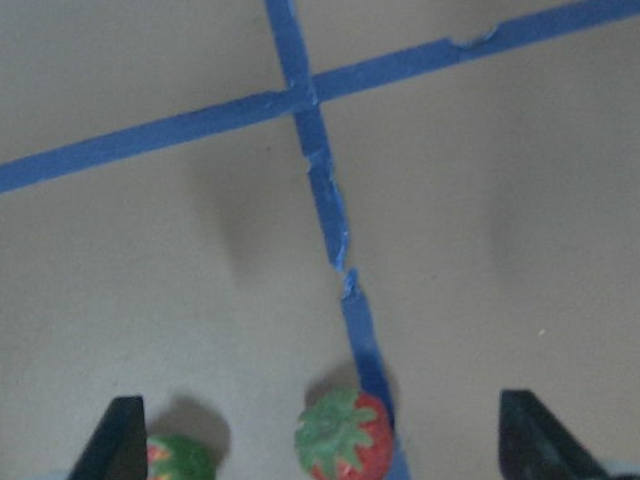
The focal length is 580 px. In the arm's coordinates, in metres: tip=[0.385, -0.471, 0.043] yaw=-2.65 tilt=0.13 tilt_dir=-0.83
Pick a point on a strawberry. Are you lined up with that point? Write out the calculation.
Strawberry: at (343, 438)
Where the gripper would land: (314, 362)
Error right in the image: about 0.008 m
Error up in the image: about -0.018 m
Image right, in the arm's axes = (cos(yaw), sin(yaw)) = (cos(-2.65), sin(-2.65)) = (-0.882, -0.472)
Image up, in the arm's axes = (-sin(yaw), cos(yaw)) = (0.472, -0.882)
Move = error right * image right + error up * image up = 0.008 * (-0.882, -0.472) + (-0.018) * (0.472, -0.882) = (-0.016, 0.012) m
New position = tip + move = (0.385, -0.471) + (-0.016, 0.012) = (0.369, -0.459) m
Length of the move = sqrt((-0.016)^2 + 0.012^2) = 0.02000 m
Lined up (within 0.02 m)? 0.02000 >= 0.02, so no
